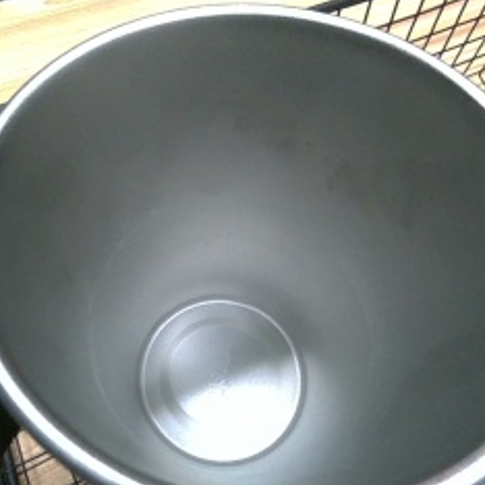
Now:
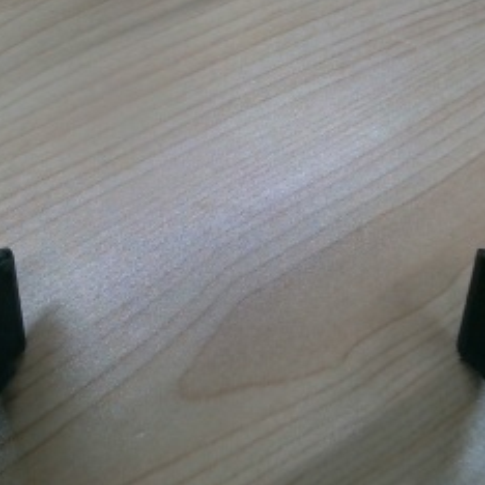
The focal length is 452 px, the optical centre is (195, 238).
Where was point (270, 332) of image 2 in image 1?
out of view
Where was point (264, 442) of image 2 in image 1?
out of view
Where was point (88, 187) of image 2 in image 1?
out of view
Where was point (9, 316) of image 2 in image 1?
on the gripper
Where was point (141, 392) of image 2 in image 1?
out of view
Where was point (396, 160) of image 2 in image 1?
out of view
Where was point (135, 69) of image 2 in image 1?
out of view
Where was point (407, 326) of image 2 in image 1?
out of view
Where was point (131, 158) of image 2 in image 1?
out of view
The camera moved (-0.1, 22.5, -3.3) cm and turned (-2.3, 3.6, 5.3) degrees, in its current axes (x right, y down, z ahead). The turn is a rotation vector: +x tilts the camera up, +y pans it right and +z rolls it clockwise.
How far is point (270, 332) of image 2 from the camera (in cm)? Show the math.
Same point in image 1: out of view, so can't triangulate
Depth by eye ≈ 9.7 cm
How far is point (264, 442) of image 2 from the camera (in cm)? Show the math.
Same point in image 1: out of view, so can't triangulate
Depth by eye ≈ 8.8 cm
